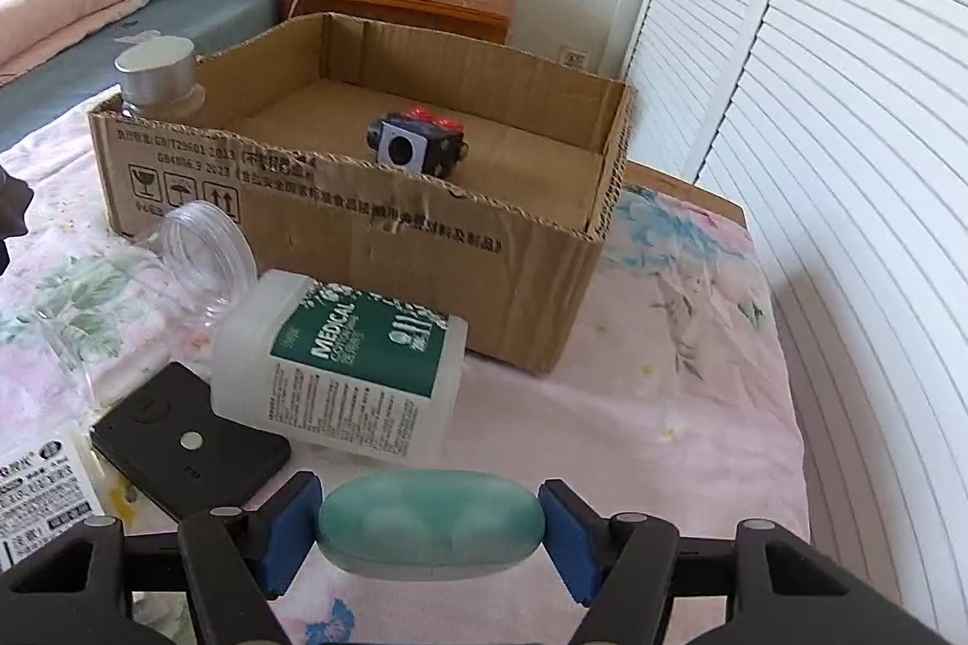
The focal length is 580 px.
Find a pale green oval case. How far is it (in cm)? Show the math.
Location: (432, 525)
Edges: (431, 469), (431, 581)
Size in pixels = 581 − 469 = 112 px
Actual size ≈ 2.5 cm
Depth = focal length × actual size ÷ size in pixels = 580 × 2.5 ÷ 112 = 12.9 cm
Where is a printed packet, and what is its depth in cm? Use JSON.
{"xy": [38, 498], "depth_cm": 17.0}
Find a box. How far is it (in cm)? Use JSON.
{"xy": [373, 224], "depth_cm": 22.9}
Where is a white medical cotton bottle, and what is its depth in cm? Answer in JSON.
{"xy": [350, 357], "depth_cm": 18.8}
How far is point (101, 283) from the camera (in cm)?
26.2
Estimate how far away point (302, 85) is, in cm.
41.7
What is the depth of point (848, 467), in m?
0.356
